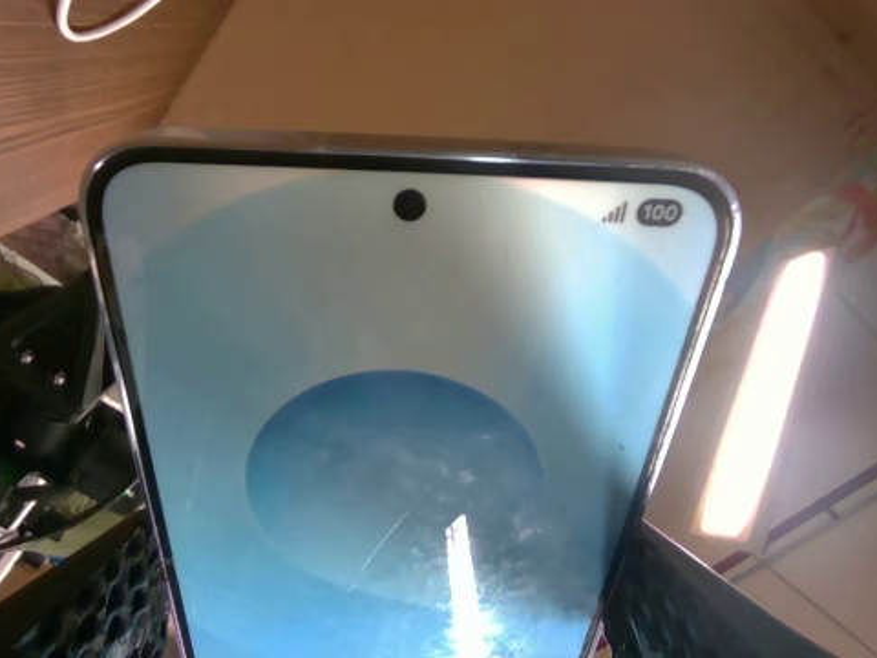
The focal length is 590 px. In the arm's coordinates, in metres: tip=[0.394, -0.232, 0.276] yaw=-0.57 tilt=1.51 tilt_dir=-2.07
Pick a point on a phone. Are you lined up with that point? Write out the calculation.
Phone: at (410, 320)
Where the gripper would land if lowered vertically: left of the image
Error right in the image ≈ 0.034 m
Error up in the image ≈ 0.010 m
Image right, in the arm's axes = (cos(yaw), sin(yaw)) = (cos(-0.57), sin(-0.57)) = (0.842, -0.540)
Image up, in the arm's axes = (-sin(yaw), cos(yaw)) = (0.540, 0.842)
Move = error right · image right + error up · image up = 0.034 · (0.842, -0.540) + 0.010 · (0.540, 0.842) = (0.034, -0.010) m
Target = tip + move = (0.394, -0.232) + (0.034, -0.010) = (0.428, -0.242) m
Length of the move = √(0.034² + (-0.010)²) = 0.035 m
Lined up (within 0.02 m)? 0.035 ≥ 0.02, so no
